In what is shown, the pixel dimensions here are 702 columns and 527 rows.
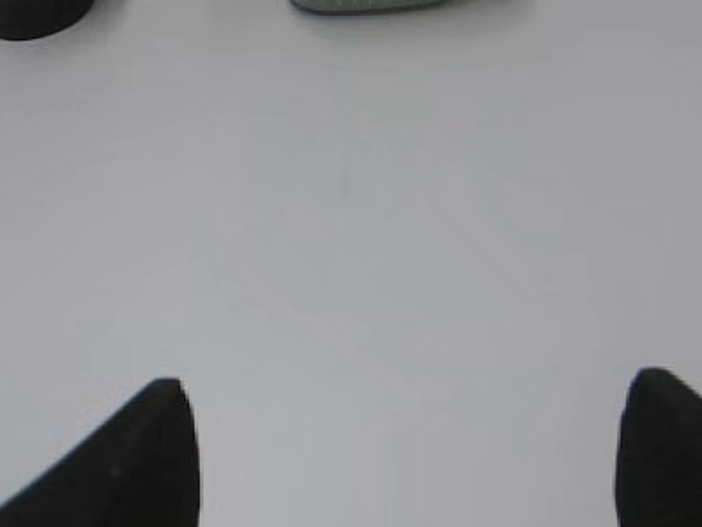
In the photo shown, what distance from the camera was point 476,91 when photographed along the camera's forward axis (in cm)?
48.9

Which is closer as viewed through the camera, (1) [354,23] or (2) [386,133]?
(2) [386,133]

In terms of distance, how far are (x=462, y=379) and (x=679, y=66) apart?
23.8 cm

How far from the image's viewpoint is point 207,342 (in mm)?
408

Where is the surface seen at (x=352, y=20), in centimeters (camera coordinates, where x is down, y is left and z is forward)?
(-15.1, -0.1, 54.1)

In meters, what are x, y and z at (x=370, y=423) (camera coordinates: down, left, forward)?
(0.069, -0.008, 0.372)

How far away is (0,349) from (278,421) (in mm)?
140

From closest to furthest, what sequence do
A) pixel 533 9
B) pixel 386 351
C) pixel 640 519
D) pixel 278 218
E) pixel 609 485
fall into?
1. pixel 640 519
2. pixel 609 485
3. pixel 386 351
4. pixel 278 218
5. pixel 533 9

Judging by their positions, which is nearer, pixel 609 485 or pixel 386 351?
pixel 609 485

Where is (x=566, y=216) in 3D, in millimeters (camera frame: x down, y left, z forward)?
(-23, -107, 425)

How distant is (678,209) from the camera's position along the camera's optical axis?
42.0cm

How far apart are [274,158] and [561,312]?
179 mm

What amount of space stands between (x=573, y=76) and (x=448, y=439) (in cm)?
23.6

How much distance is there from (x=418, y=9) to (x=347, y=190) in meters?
0.153

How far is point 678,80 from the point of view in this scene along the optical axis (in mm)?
476

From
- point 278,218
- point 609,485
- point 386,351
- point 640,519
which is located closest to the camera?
point 640,519

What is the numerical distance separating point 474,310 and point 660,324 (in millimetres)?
84

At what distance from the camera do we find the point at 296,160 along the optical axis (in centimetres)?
47.2

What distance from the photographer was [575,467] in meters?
0.348

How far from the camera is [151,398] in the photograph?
112 mm

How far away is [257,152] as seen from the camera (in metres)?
0.480

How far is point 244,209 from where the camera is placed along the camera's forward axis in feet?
1.494

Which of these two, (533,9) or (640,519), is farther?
(533,9)
